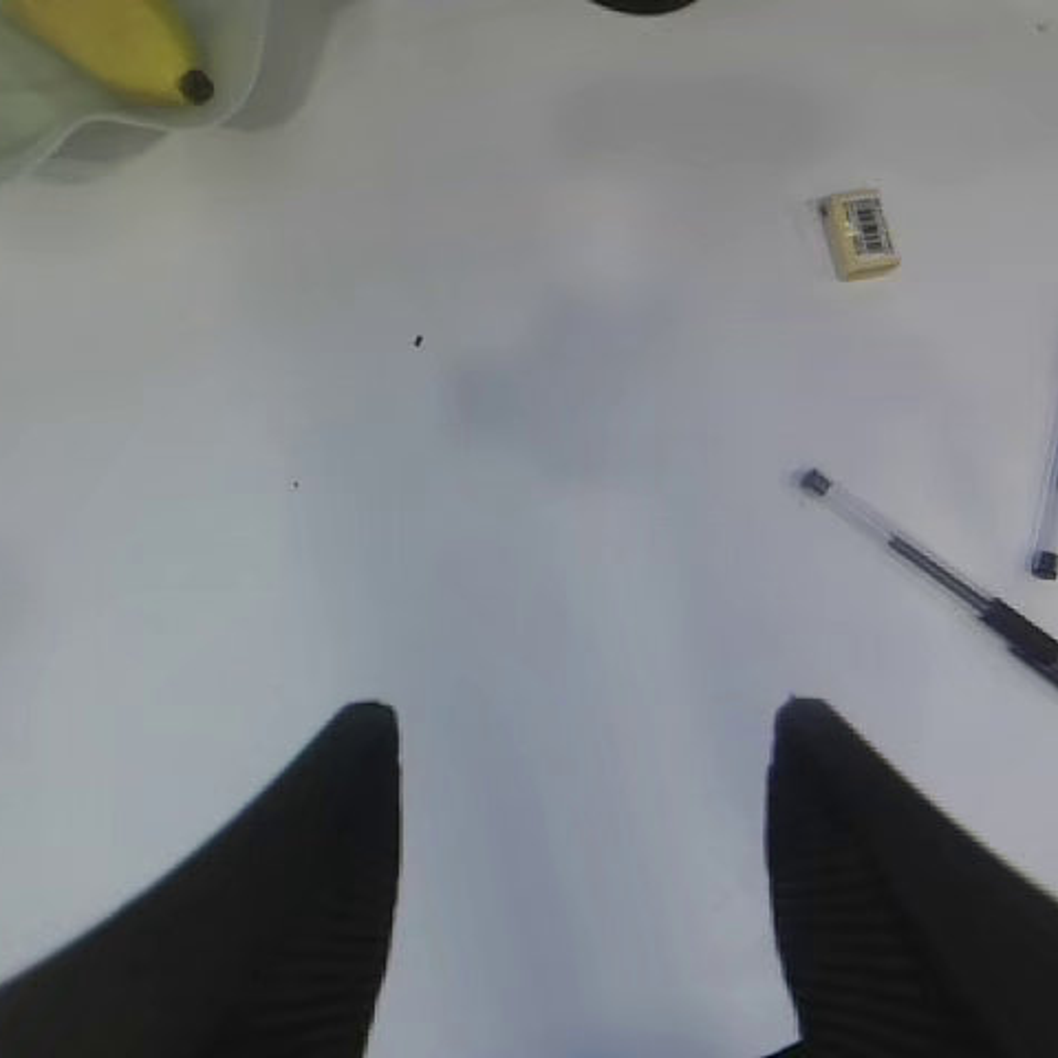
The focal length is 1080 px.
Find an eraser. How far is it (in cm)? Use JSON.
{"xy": [858, 234], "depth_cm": 41.7}
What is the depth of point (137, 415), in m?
0.356
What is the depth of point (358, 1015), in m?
0.100
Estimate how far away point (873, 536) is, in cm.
40.2
